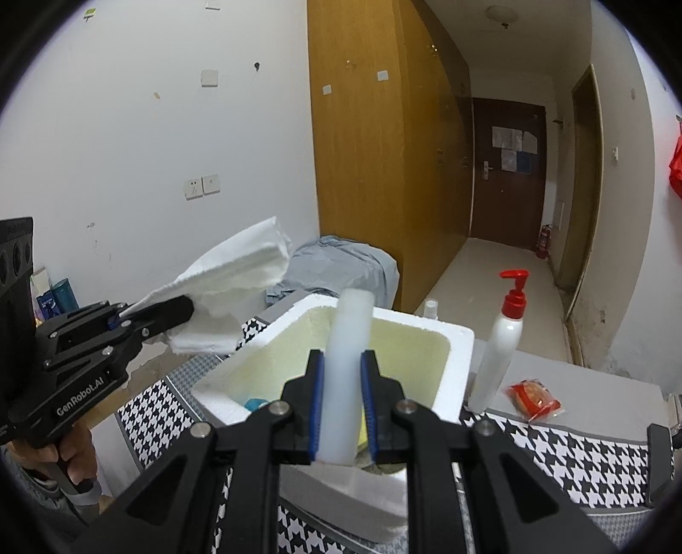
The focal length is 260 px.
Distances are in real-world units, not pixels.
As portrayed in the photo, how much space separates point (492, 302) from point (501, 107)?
268.4 cm

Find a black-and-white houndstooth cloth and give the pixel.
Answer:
(576, 448)

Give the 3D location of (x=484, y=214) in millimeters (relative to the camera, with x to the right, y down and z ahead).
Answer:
(1998, -1061, 3170)

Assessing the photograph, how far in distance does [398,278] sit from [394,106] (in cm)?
94.3

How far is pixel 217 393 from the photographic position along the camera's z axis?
16.3cm

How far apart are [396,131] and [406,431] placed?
136.7cm

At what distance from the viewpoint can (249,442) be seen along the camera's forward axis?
62mm

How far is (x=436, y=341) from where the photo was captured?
22.0 cm

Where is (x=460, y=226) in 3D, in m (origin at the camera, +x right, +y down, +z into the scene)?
(1.367, -0.729, 2.735)

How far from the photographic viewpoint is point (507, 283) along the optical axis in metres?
2.192

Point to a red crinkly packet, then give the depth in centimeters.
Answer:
[533,396], 27.3 centimeters

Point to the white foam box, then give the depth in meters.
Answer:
(452,341), 0.204 meters

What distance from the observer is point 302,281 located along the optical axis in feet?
4.087

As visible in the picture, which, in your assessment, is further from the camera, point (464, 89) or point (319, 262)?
point (464, 89)

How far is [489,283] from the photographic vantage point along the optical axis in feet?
7.228

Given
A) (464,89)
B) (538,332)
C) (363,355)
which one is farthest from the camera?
(464,89)

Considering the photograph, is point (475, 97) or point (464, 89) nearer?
point (464, 89)

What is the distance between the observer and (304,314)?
26.0 cm

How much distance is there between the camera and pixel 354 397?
0.378ft

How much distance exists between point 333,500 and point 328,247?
149.8cm
